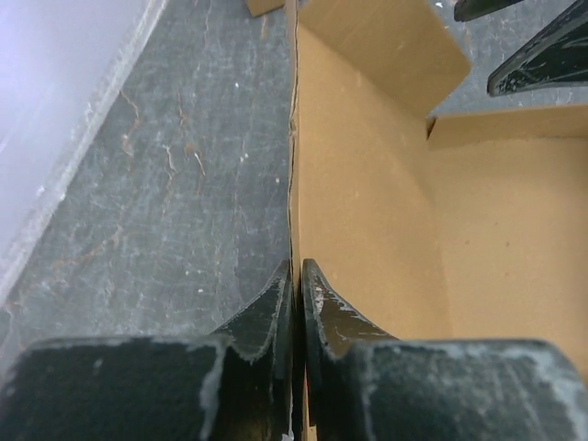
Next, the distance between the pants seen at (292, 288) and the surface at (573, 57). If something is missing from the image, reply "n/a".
n/a

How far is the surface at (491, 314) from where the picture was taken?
0.319 m

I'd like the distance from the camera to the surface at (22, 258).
0.427 m

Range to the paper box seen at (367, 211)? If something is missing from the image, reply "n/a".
0.231 m

